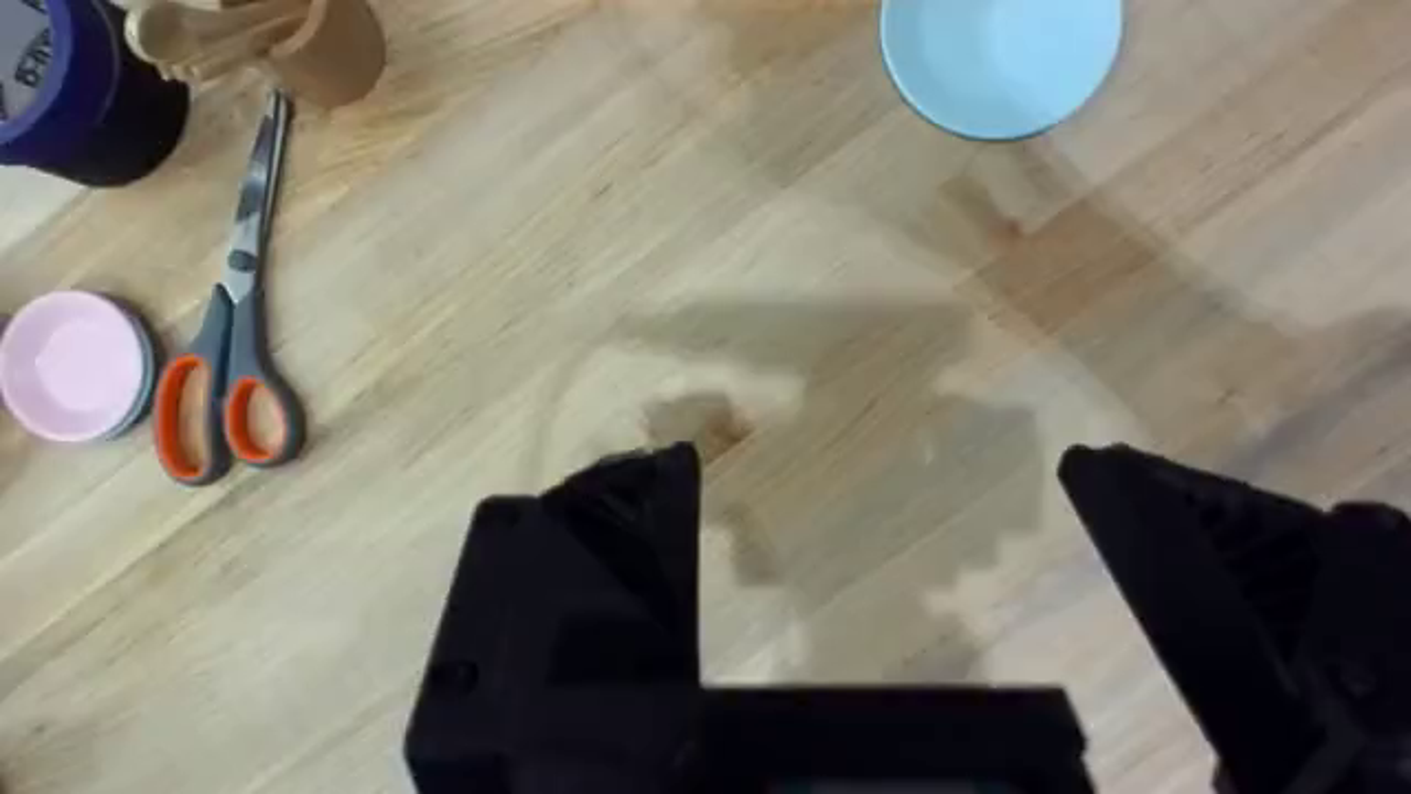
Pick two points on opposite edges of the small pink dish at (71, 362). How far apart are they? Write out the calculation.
True size ≈ 7.9 cm
Edge pixels: (78, 292), (78, 442)
Size in the image = 442 - 292 = 150 px
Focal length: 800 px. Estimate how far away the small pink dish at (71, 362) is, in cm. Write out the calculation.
Distance = focal length × true size / size in the image = 800 × 7.9 / 150 = 42.1 cm
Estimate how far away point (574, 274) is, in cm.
41.6
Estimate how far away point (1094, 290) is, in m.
0.396
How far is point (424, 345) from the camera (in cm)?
42.2
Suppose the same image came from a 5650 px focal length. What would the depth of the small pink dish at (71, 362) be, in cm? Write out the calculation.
Distance = focal length × true size / size in the image = 5650 × 7.9 / 150 = 297.6 cm
